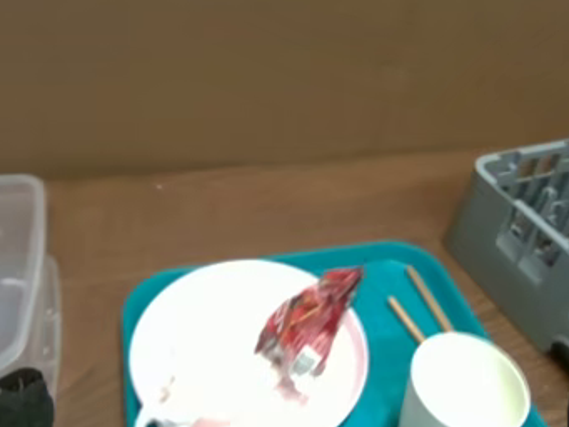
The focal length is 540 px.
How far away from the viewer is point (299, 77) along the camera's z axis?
59.8 cm

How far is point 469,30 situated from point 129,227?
439 mm

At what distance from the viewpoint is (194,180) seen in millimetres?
622

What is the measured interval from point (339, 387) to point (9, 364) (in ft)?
0.771

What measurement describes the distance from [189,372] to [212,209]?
20.3 cm

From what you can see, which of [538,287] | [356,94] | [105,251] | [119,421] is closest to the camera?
[119,421]

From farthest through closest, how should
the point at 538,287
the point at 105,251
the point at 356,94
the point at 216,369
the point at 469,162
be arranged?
the point at 469,162 > the point at 356,94 > the point at 105,251 > the point at 538,287 > the point at 216,369

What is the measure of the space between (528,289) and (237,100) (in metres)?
0.354

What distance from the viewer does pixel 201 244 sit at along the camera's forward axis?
545mm

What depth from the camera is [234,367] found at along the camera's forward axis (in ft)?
1.432

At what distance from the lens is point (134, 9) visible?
0.509m

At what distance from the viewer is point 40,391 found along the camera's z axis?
9.5 cm

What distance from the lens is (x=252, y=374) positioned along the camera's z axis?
1.416 feet

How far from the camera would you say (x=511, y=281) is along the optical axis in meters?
0.497

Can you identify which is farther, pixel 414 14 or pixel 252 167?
pixel 252 167

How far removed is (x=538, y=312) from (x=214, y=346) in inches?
11.29

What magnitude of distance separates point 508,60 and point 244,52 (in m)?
0.335

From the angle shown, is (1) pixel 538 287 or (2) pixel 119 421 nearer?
(2) pixel 119 421

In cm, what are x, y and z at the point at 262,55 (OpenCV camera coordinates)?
(-2.2, -16.6, 57.1)

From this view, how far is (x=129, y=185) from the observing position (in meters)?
0.606

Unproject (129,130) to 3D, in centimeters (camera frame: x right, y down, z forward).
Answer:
(-16.6, -8.9, 59.0)

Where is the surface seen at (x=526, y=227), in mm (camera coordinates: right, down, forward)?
(220, 13, 480)

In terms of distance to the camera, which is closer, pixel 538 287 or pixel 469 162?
pixel 538 287
